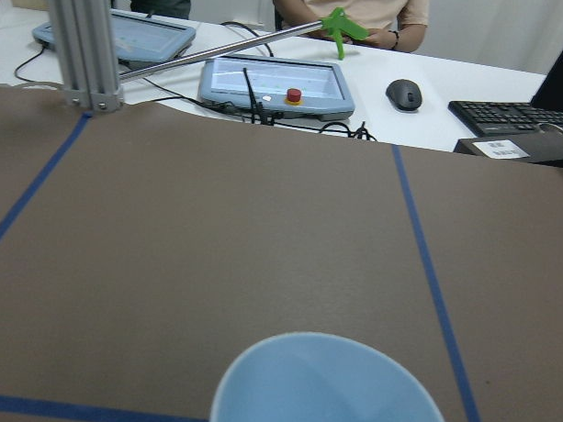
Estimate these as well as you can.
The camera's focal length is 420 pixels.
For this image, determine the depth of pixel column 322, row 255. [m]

0.411 meters or so.

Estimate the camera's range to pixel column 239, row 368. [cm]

The camera is 18.4 centimeters from pixel column 239, row 368.

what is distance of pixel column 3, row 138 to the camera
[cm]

Depth: 48.0 centimeters.

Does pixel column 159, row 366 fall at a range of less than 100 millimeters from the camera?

Nope

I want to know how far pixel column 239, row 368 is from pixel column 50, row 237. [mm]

The distance is about 277 millimeters.

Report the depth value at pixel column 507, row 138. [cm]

73.1 centimeters, roughly.

